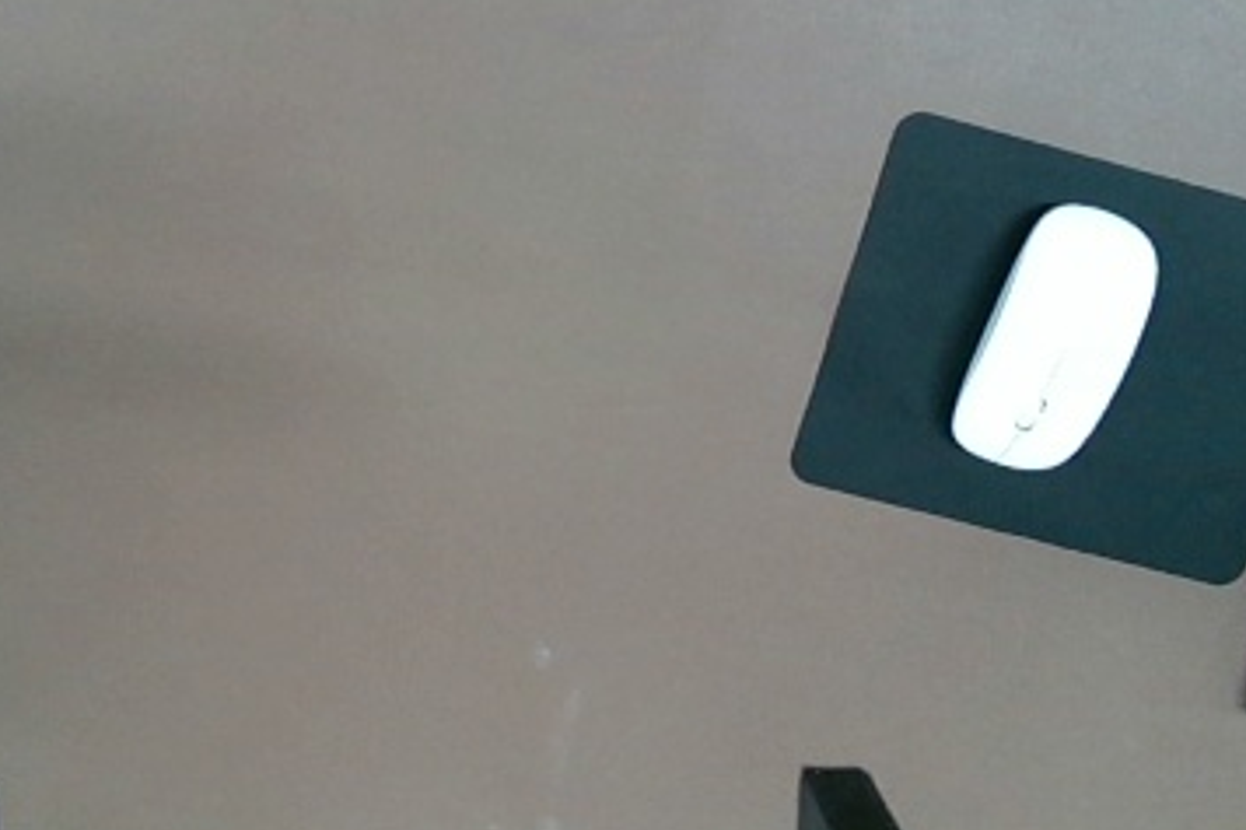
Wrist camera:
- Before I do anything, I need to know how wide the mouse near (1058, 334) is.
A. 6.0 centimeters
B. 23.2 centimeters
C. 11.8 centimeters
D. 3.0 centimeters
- A
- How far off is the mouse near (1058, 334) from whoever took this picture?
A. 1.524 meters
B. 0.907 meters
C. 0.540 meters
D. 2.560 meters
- C
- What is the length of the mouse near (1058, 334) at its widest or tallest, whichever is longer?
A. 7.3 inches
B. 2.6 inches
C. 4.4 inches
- C
